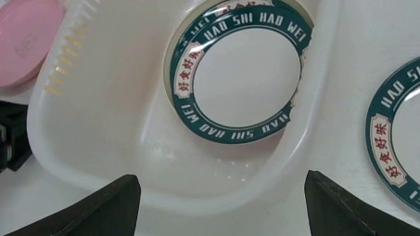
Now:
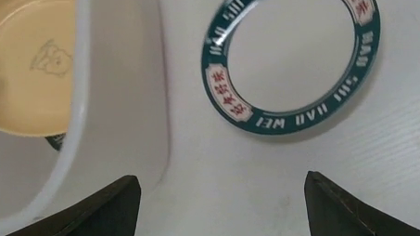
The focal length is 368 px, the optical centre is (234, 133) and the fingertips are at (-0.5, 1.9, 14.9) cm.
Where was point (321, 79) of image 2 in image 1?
out of view
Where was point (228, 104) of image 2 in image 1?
[384, 162]
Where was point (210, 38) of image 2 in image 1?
[386, 89]
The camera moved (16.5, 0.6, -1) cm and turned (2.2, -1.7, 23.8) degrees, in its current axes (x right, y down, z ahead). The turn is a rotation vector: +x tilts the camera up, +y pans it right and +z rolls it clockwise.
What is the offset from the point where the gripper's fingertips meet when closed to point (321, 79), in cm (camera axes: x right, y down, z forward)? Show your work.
In image 1: out of view, so can't triangulate
Depth: about 32.8 cm
Right of the camera = (x - centre x) * depth / focal length = (321 - 234) * 32.8 / 368 = 7.8 cm
Down from the camera = (y - centre y) * depth / focal length = (79 - 133) * 32.8 / 368 = -4.8 cm
Offset = (right, down, depth) - fingertips = (7.8, -4.8, 32.8) - (-0.5, 1.9, 14.9) = (8.3, -6.7, 17.9) cm
Between the fingers? no
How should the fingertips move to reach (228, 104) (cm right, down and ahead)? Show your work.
In image 1: (384, 162)
Lens distortion: small
Without the rotation = (384, 162) rotated by (-2.2, 1.7, -23.8) degrees = (399, 110)
Parallax in x = 399 - 228 = 171 px
Pixels from centre = 399 - 234 = 165 px
Depth = (focal length * move right - pixels from centre * move ahead) / parallax = (368 * 16.5 - 165 * (-1)) / 171 = (6072 - (-165)) / 171 = 6237 / 171 = 36.5 cm
Right of the camera = (x - centre x) * depth / focal length = (228 - 234) * 36.5 / 368 = -0.6 cm
Down from the camera = (y - centre y) * depth / focal length = (104 - 133) * 36.5 / 368 = -2.9 cm
Offset = (right, down, depth) - fingertips = (-0.6, -2.9, 36.5) - (-0.5, 1.9, 14.9) = (-0.1, -4.8, 21.6) cm
Between the fingers? no
